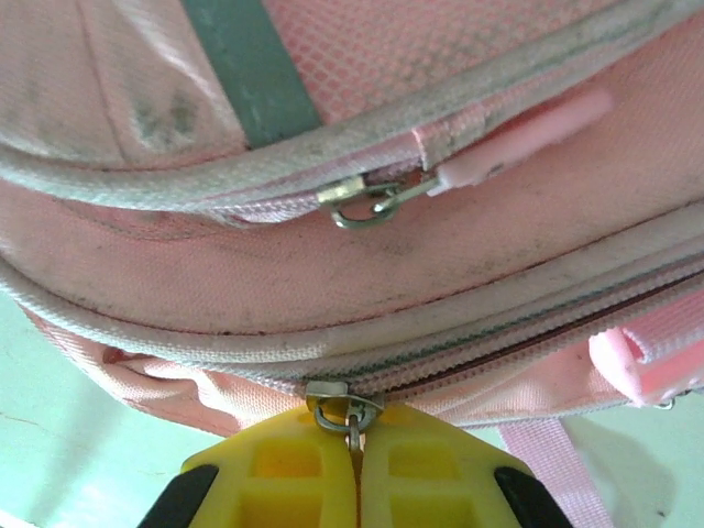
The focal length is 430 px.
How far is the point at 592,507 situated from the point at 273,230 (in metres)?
0.19

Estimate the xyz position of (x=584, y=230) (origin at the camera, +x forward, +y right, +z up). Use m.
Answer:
(0.072, 0.040, 0.005)

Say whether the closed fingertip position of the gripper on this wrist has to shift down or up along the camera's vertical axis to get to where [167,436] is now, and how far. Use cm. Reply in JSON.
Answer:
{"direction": "down", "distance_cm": 5.3}

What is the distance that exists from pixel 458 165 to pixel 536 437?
159 mm

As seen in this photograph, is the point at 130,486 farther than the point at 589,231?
Yes

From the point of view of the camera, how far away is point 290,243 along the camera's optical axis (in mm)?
77

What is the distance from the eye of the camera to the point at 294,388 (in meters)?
0.08

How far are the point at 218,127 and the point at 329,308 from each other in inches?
1.36

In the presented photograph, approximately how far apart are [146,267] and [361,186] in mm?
43

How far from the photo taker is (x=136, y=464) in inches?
8.61

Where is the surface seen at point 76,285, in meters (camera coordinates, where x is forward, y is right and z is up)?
(0.078, -0.049, -0.004)

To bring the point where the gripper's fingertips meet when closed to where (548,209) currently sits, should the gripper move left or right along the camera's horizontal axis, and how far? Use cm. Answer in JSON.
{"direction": "right", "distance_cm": 3.2}

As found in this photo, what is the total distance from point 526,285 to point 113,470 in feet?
0.78

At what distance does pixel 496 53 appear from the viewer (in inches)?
2.35

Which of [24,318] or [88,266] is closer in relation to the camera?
[88,266]

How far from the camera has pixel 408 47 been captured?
6.1 cm

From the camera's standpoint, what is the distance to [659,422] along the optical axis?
173mm

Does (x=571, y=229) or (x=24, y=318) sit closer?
(x=571, y=229)

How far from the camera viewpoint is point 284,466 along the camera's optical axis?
0.07 meters

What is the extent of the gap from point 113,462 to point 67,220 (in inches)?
7.61

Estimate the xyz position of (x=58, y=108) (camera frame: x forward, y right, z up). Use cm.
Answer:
(6.6, -4.5, 2.4)

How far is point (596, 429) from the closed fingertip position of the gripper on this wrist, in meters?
0.14

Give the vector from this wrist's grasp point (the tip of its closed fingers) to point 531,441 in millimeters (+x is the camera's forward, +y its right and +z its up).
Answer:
(88, 76, -42)

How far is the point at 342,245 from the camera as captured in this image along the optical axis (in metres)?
0.08

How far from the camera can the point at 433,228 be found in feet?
0.24
